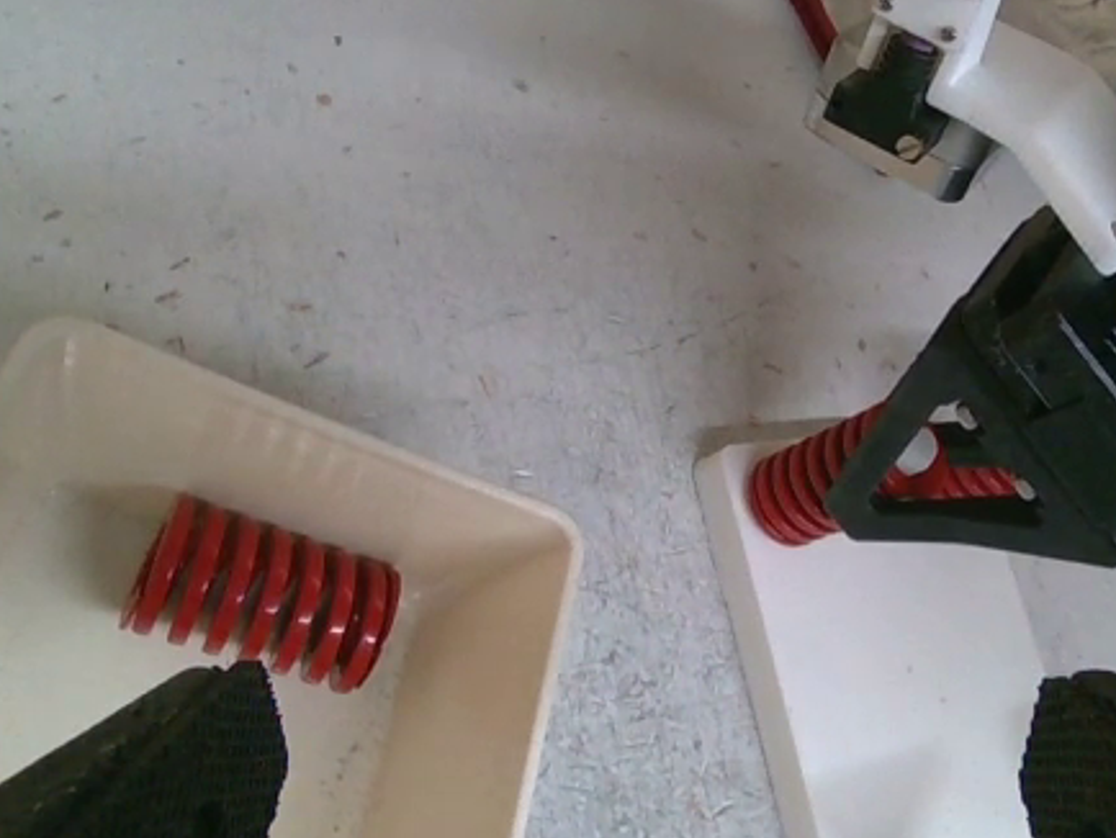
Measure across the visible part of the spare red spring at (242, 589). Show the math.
Physical span ≈ 5.2 cm
Edge pixels: (146, 557), (387, 639)
Apparent span = √((387 - 146)² + (639 - 557)²) = 255 px
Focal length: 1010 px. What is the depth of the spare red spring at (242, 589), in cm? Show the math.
Depth = focal length × physical span / apparent span = 1010 × 5.2 / 255 = 20.6 cm
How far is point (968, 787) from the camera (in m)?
0.312
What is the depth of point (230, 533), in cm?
21.1
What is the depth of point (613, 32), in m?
0.373
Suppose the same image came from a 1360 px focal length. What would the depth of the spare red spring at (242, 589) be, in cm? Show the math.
Depth = focal length × physical span / apparent span = 1360 × 5.2 / 255 = 27.7 cm
